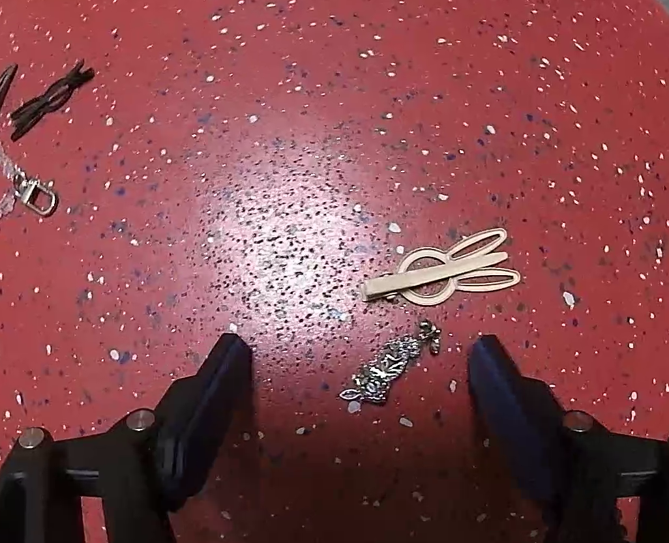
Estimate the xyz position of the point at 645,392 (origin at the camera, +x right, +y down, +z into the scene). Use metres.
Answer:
(0.122, 0.052, 0.120)

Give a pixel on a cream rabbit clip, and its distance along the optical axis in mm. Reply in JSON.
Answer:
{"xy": [443, 272], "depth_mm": 128}

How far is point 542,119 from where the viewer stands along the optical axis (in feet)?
0.473

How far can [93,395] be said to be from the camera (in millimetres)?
123

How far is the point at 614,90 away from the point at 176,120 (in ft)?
0.671

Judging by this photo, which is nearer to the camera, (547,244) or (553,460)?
(553,460)

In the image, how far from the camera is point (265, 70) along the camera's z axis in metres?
0.150

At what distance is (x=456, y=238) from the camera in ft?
0.438

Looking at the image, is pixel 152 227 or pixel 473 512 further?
pixel 152 227

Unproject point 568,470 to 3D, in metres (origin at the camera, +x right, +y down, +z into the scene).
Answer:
(0.044, 0.040, 0.062)

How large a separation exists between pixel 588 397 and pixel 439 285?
0.072 metres

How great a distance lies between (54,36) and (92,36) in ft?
0.118

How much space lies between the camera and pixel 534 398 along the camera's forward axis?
84 millimetres

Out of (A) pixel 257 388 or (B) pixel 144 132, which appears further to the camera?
(B) pixel 144 132

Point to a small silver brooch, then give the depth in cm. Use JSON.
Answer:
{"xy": [390, 367], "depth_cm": 12.5}

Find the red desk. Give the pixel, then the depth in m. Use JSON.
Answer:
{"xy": [420, 64], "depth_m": 0.150}

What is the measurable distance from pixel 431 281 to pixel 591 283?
0.064 meters

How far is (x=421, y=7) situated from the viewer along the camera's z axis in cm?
15.8

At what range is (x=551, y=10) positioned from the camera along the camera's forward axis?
0.526 ft

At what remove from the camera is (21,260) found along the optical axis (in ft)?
0.437
